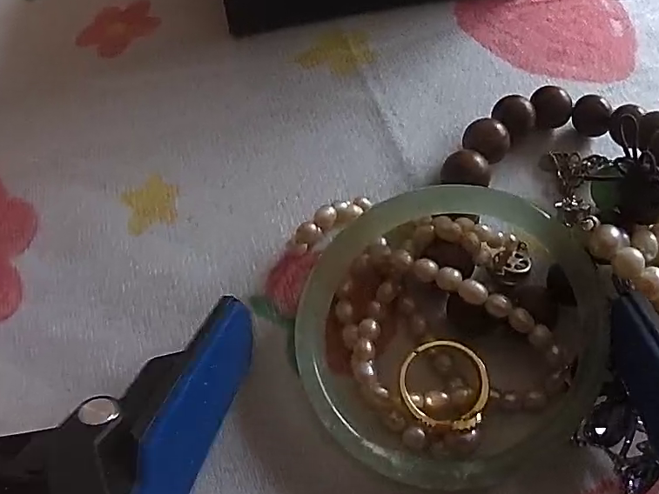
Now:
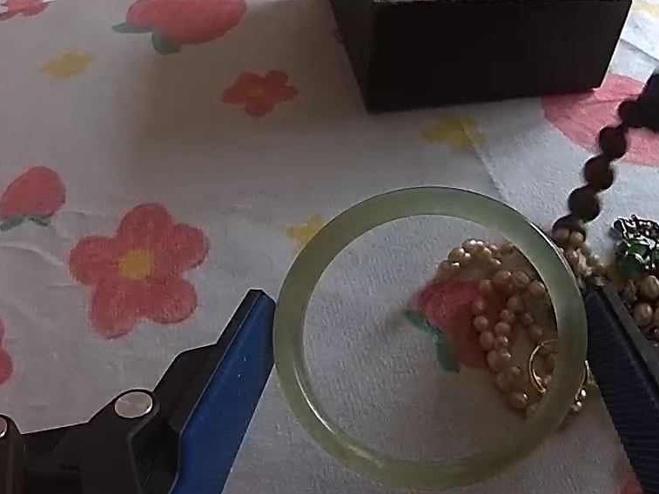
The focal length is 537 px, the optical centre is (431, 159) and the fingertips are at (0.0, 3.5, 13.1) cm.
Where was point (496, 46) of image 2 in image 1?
out of view
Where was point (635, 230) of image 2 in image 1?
[572, 170]
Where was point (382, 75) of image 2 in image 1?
out of view
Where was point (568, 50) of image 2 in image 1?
out of view
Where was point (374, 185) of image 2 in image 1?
[230, 128]
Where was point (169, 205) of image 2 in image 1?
[6, 177]
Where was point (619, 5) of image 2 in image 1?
out of view
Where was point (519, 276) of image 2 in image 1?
[398, 251]
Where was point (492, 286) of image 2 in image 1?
[368, 262]
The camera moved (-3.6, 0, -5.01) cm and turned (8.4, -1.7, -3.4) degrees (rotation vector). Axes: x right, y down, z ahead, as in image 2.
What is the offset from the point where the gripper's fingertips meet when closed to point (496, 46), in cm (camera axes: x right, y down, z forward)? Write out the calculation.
Match in image 1: out of view, so can't triangulate
Estimated depth ≈ 23.3 cm
Right of the camera = (x - centre x) * depth / focal length = (496 - 431) * 23.3 / 537 = 2.8 cm
Down from the camera = (y - centre y) * depth / focal length = (46 - 159) * 23.3 / 537 = -4.9 cm
Offset = (right, down, depth) - fingertips = (2.8, -4.9, 23.3) - (0.0, 3.5, 13.1) = (2.8, -8.4, 10.2) cm
Between the fingers? no
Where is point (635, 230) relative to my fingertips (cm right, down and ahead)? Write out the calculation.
Match in image 1: (572, 170)
Lens distortion: too large to triangulate
Estimated depth ≈ 19.5 cm
Right of the camera ≈ 7.9 cm
Down from the camera ≈ 2.8 cm
Offset = (right, down, depth) - fingertips = (7.9, 2.8, 19.5) - (0.0, 3.5, 13.1) = (7.9, -0.7, 6.4) cm
Between the fingers? no
